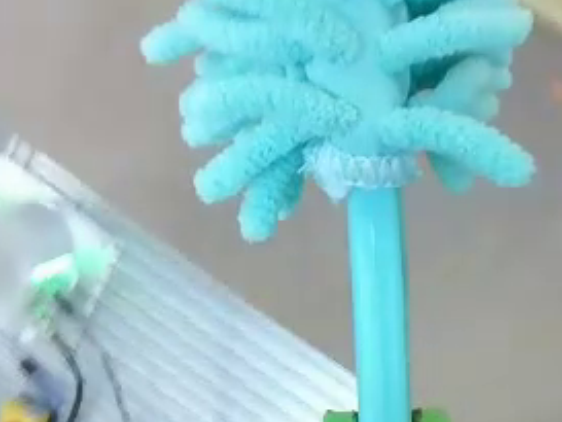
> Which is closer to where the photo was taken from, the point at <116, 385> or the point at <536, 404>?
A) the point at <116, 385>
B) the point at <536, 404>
B
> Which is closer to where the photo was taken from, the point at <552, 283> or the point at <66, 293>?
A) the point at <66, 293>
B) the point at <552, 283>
B
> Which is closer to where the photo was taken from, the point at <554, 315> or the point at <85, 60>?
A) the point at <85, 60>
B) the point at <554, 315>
B
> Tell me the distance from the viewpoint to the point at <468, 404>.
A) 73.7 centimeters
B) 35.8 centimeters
A
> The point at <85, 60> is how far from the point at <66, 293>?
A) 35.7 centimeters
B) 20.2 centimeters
A
